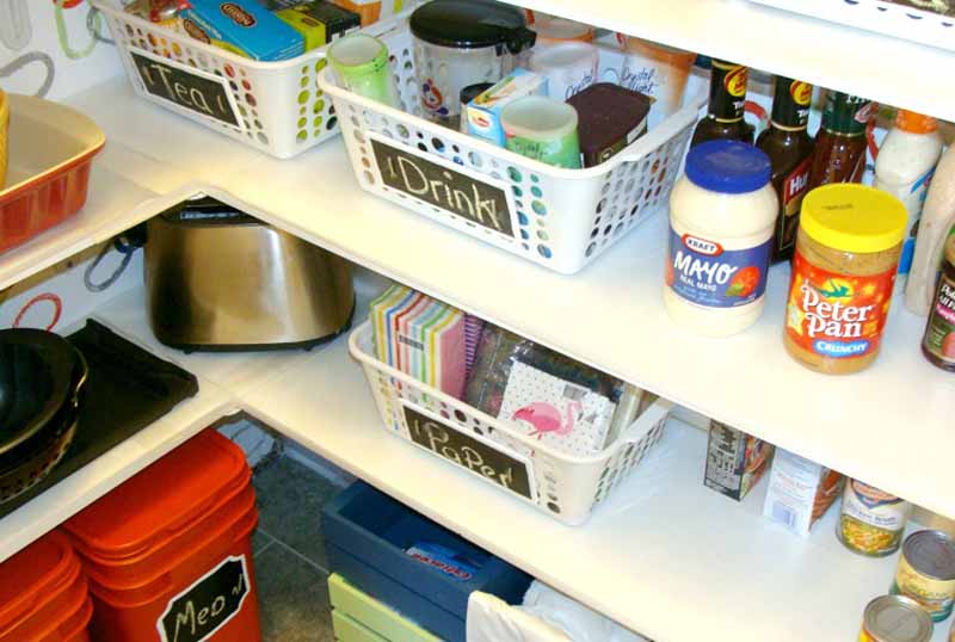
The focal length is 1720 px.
Find the depth of the kraft mayonnaise jar at x=719, y=239. Answer in a sentence. Looking through the camera, the kraft mayonnaise jar at x=719, y=239 is about 1.53 meters away.
The yellow jar lid at x=854, y=218 is how far from the kraft mayonnaise jar at x=719, y=239? Answer in a sentence. The yellow jar lid at x=854, y=218 lies at a distance from the kraft mayonnaise jar at x=719, y=239 of about 0.12 meters.
How far is the peter pan peanut butter jar at x=843, y=277 to the brown glass bottle at x=789, y=158? Answer in a sentence. The peter pan peanut butter jar at x=843, y=277 and the brown glass bottle at x=789, y=158 sit about 0.19 meters from each other.
